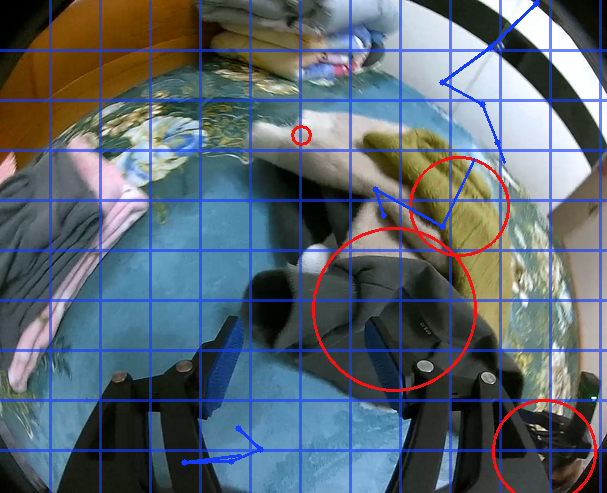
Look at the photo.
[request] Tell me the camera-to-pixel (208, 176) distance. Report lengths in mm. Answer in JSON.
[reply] {"estimate_mm": 307}
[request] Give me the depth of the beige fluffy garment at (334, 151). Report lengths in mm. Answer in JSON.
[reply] {"estimate_mm": 218}
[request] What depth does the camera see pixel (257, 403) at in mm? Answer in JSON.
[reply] {"estimate_mm": 196}
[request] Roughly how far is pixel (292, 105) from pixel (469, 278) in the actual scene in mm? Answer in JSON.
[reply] {"estimate_mm": 500}
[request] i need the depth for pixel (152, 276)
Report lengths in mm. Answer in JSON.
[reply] {"estimate_mm": 225}
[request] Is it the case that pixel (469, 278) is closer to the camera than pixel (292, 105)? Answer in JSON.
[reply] {"estimate": true}
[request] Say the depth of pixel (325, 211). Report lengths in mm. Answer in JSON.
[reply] {"estimate_mm": 260}
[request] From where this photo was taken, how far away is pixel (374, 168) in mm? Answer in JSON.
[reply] {"estimate_mm": 219}
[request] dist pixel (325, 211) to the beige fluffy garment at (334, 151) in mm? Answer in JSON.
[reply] {"estimate_mm": 69}
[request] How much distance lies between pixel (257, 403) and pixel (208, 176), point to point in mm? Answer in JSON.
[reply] {"estimate_mm": 300}
